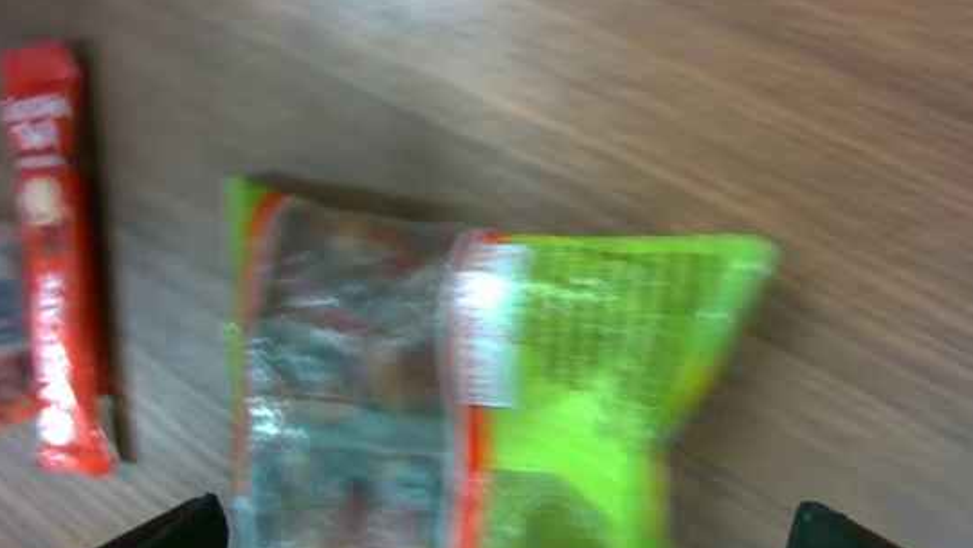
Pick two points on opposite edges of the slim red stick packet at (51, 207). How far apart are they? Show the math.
Actual size ≈ 15.5 cm
Edges: (35, 45), (77, 471)
Size in pixels = √((77 − 35)² + (471 − 45)²) = 428 px
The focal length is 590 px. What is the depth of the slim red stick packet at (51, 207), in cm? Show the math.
Depth = focal length × actual size / size in pixels = 590 × 15.5 / 428 = 21.4 cm
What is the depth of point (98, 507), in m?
0.233
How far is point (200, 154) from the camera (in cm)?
19.8
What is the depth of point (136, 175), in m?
0.207
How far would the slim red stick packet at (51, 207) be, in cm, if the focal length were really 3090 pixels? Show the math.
Depth = focal length × actual size / size in pixels = 3090 × 15.5 / 428 = 111.9 cm
